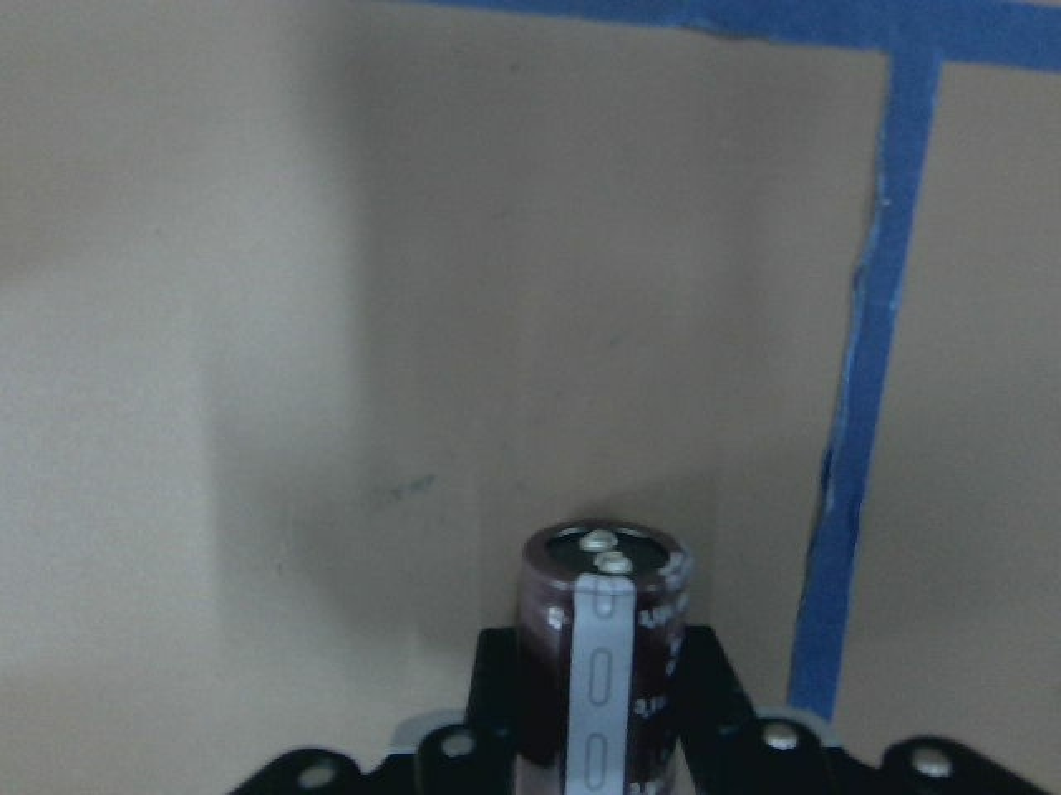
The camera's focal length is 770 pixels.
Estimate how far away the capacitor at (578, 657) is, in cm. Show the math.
Physical size ≈ 2.7 cm
Edge pixels: (520, 655), (677, 663)
Size in pixels = √((677 − 520)² + (663 − 655)²) = 157 px
Depth = focal length × physical size ÷ size in pixels = 770 × 2.7 ÷ 157 = 13.2 cm
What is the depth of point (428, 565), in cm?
15.2
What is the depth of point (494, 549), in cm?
15.2
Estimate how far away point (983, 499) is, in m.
0.16
